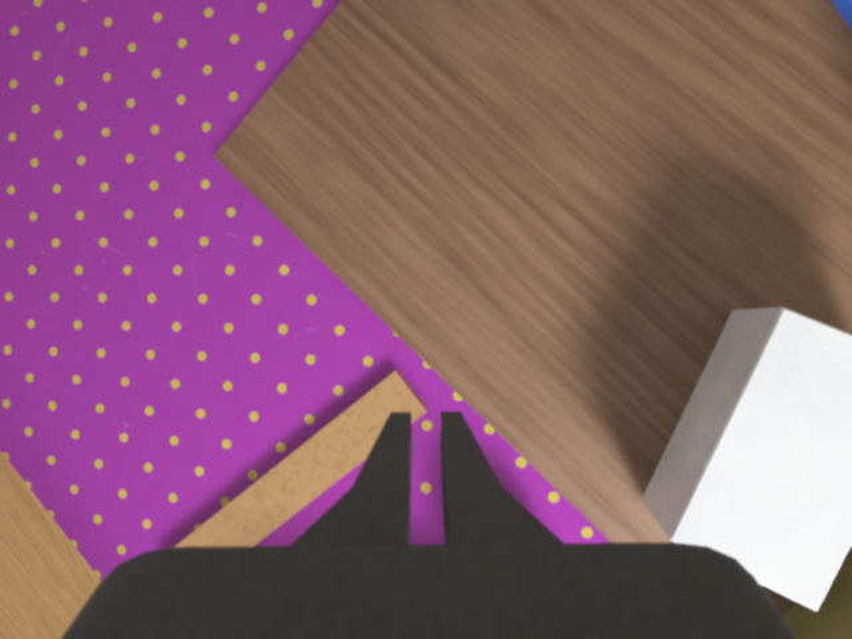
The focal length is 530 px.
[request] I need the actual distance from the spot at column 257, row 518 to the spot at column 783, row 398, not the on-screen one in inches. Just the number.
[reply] 9.8
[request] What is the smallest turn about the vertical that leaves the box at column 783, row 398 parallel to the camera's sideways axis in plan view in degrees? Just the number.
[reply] 66
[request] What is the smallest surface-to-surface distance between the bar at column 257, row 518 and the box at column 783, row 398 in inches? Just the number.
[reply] 4.3
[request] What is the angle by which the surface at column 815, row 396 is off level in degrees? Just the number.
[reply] 0
